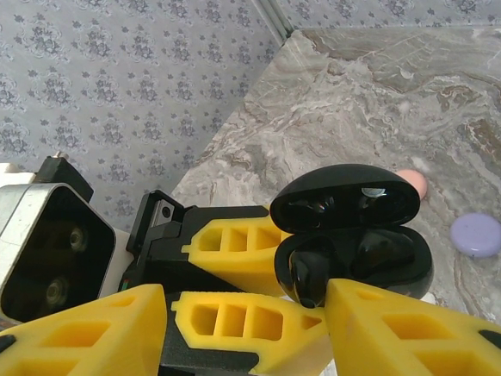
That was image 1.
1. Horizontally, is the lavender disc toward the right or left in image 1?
right
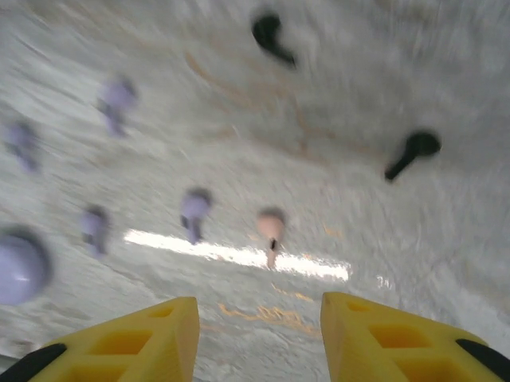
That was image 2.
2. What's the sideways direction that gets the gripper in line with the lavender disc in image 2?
left
